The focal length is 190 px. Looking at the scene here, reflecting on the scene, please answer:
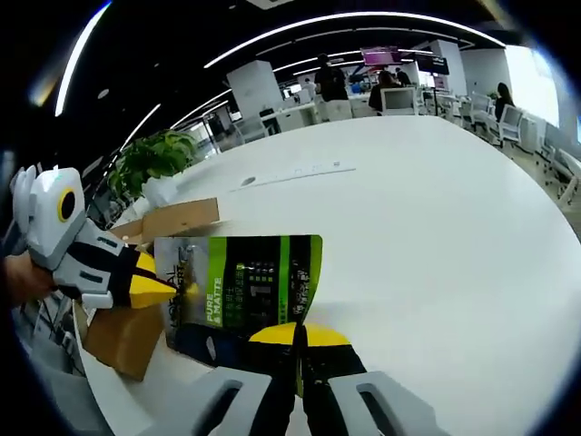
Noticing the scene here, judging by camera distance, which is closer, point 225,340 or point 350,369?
point 350,369

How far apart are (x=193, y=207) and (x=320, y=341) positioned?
0.830 feet

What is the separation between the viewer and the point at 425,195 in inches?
8.76

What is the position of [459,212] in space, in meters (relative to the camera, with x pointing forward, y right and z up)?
(0.179, 0.204, 0.027)

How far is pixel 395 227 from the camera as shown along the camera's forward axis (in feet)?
0.654

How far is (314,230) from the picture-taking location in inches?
9.33

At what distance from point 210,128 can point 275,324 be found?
20.651 feet

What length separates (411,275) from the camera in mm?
149

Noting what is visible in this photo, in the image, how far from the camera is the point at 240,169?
1.873ft

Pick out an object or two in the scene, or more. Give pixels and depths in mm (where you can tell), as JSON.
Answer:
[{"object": "desk", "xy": [436, 236], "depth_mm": 169}, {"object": "box", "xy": [130, 341]}]

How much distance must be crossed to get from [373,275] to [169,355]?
23.6 cm

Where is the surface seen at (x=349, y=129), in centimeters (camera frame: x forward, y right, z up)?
(60.1, 18.0, 37.4)

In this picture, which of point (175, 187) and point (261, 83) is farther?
point (261, 83)

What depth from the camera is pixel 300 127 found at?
2.708 meters

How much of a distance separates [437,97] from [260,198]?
12.840ft

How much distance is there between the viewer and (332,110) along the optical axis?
2192 millimetres

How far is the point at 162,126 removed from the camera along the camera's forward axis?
422.6cm

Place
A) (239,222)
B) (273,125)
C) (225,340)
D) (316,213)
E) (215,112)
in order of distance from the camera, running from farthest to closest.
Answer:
(215,112) > (273,125) > (239,222) > (316,213) > (225,340)
